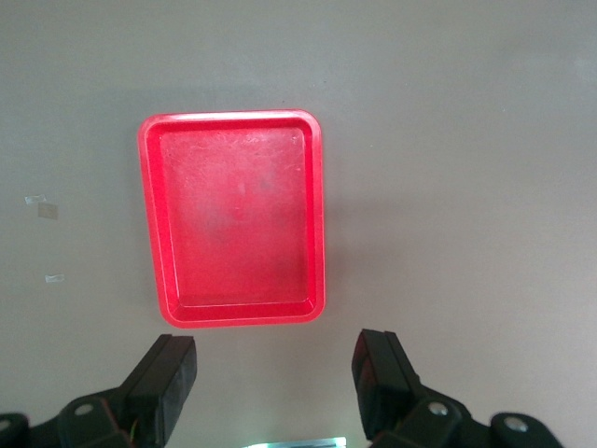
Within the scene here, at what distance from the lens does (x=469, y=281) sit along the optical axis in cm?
61.3

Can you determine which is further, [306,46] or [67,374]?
[67,374]

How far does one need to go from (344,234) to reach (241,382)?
32.3cm

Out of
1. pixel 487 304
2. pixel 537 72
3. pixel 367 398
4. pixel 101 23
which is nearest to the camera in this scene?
pixel 367 398

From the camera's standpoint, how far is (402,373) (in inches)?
6.76

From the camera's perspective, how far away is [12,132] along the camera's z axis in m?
0.53

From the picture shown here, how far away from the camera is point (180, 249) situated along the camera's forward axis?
57.9 centimetres

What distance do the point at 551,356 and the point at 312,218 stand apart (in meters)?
0.52

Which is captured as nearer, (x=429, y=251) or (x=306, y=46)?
(x=306, y=46)

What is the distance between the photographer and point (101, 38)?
509 millimetres

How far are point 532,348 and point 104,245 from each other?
762mm

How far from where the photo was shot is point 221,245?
22.87 inches

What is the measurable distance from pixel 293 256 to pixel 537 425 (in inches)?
18.54

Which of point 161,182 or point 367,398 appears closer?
point 367,398

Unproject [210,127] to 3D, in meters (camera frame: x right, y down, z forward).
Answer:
(-0.134, -0.145, 0.533)

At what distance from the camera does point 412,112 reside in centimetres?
54.7

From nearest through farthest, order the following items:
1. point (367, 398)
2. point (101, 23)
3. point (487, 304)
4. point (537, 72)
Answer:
point (367, 398) < point (101, 23) < point (537, 72) < point (487, 304)

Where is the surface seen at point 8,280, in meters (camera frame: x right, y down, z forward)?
(-0.476, 0.090, 0.583)

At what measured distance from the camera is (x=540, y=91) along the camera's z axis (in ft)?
1.80

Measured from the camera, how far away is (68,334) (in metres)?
0.61

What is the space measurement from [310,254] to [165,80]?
33.9cm

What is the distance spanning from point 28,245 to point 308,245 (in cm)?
44.8

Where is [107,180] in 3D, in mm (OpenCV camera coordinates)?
(-298, -69, 554)
